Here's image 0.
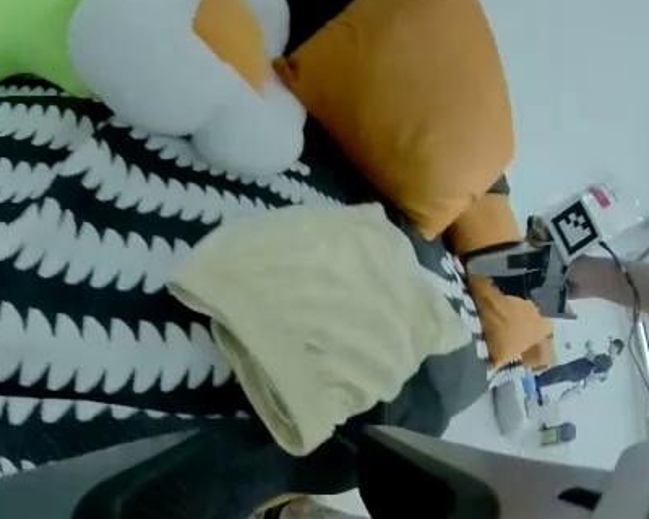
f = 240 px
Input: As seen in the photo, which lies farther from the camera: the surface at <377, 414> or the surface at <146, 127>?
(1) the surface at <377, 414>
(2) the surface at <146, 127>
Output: (1) the surface at <377, 414>
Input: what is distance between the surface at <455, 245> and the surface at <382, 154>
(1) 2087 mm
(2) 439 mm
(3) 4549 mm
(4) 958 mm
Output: (2) 439 mm
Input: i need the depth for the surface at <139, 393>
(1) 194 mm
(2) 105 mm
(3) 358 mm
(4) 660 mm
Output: (2) 105 mm
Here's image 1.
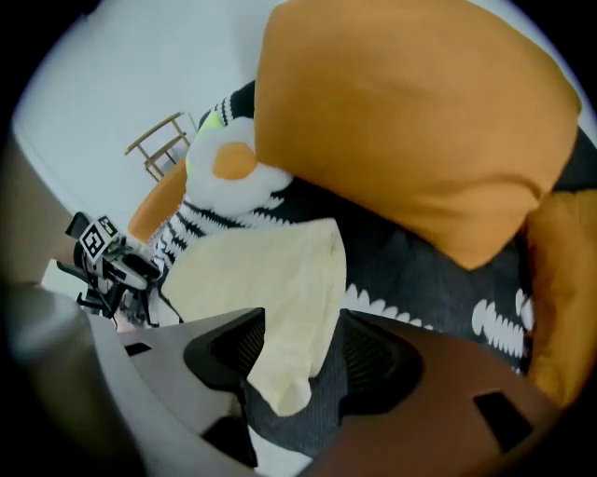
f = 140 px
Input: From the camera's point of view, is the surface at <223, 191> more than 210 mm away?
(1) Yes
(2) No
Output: (1) Yes
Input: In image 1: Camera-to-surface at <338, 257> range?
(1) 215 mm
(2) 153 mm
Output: (1) 215 mm
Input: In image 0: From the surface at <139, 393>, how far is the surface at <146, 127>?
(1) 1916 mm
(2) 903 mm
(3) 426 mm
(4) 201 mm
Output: (4) 201 mm
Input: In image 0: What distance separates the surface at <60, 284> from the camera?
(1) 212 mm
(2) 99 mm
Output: (2) 99 mm
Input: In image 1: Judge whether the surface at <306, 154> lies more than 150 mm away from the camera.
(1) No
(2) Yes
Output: (2) Yes
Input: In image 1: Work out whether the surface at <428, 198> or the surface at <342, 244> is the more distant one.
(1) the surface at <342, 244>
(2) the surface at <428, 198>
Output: (1) the surface at <342, 244>
